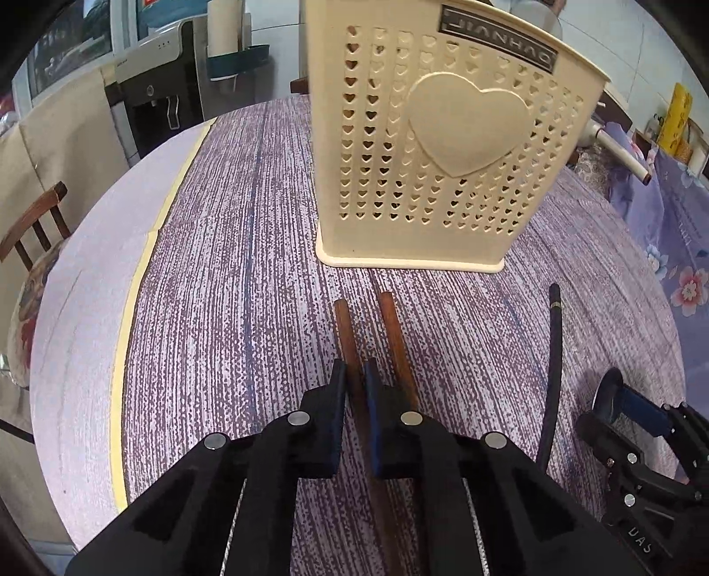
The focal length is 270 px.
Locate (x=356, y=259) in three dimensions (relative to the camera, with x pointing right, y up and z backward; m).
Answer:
(0.001, 0.023, -0.166)

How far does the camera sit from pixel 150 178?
0.233 metres

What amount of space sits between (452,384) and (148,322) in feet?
0.602

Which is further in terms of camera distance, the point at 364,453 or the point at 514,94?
the point at 364,453

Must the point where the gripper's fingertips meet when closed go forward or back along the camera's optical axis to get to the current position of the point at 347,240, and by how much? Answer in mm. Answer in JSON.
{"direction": "forward", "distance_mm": 24}

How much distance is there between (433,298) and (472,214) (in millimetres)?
55

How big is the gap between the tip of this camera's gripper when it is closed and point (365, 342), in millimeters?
16

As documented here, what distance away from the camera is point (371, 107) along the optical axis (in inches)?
3.42

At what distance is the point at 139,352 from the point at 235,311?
0.070m

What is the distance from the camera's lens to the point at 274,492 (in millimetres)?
46

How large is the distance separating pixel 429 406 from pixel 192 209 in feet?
0.761

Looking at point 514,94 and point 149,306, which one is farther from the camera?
point 149,306

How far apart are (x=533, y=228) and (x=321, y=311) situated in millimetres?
209

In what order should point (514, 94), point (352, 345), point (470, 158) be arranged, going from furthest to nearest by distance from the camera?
1. point (352, 345)
2. point (470, 158)
3. point (514, 94)

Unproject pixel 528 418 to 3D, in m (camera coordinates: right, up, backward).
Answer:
(0.096, -0.067, -0.117)

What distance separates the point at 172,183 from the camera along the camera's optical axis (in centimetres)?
22.3

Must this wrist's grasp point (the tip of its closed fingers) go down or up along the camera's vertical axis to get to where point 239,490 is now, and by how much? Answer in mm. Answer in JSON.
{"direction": "down", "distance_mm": 20}

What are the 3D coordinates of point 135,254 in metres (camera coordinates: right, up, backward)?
(-0.179, 0.035, -0.166)

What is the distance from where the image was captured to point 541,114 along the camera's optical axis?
78 mm

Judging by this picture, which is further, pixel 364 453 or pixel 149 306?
pixel 149 306

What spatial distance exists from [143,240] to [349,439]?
0.720 ft

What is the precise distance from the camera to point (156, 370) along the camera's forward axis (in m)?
0.120

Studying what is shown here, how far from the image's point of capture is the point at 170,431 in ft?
0.336

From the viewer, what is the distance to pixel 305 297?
6.05 inches

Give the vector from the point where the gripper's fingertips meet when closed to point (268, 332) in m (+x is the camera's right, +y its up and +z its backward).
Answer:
(-0.046, 0.016, -0.009)

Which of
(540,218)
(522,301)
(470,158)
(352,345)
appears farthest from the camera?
(540,218)

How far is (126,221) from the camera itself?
189mm
